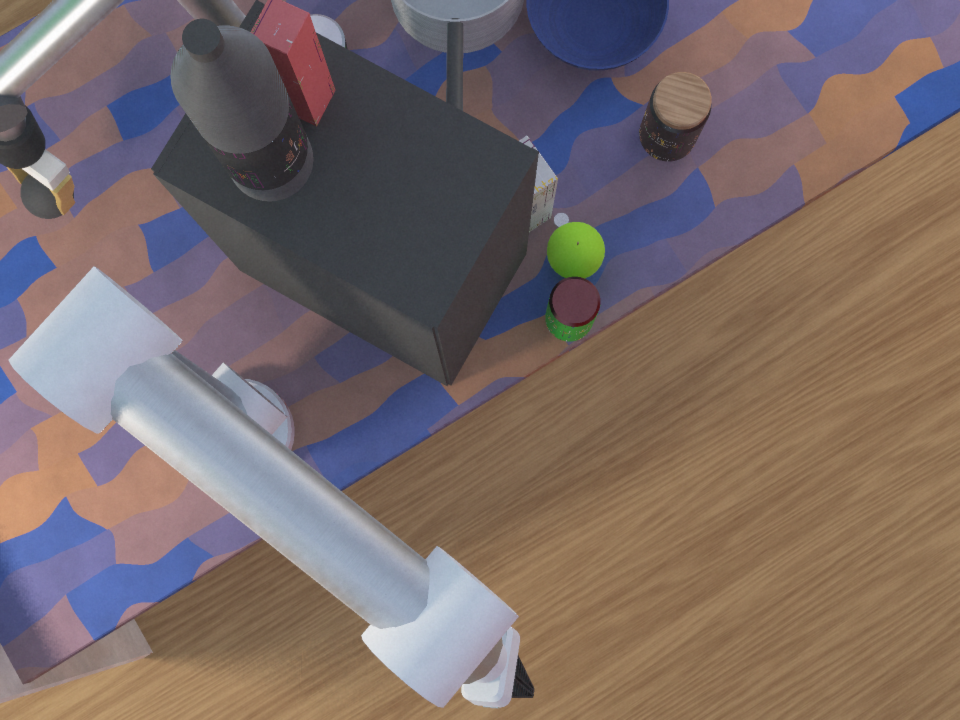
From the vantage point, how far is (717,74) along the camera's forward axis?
1756 mm

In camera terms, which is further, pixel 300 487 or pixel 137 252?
pixel 137 252

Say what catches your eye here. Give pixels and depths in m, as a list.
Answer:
- box [296,57]: 1.121 m
- can [572,308]: 1.583 m

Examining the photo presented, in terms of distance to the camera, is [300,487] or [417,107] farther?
[417,107]

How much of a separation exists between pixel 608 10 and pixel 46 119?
32.02 inches

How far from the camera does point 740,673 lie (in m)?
2.23

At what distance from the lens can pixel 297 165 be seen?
3.988 ft

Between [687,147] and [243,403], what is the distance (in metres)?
0.69

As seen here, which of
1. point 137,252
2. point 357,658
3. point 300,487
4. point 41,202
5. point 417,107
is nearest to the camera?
point 300,487

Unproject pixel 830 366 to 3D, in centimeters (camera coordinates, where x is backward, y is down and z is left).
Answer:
(-231.7, 1.2, -65.6)

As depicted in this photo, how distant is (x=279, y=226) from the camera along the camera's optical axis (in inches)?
49.80

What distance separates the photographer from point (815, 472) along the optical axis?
7.506 ft

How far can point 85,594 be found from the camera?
5.426 feet

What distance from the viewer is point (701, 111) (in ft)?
5.25

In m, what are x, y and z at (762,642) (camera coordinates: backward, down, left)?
(-2.242, 0.512, -0.512)

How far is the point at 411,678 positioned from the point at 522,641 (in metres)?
1.09

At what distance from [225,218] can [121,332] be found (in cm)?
21.6

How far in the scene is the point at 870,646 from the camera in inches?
88.18
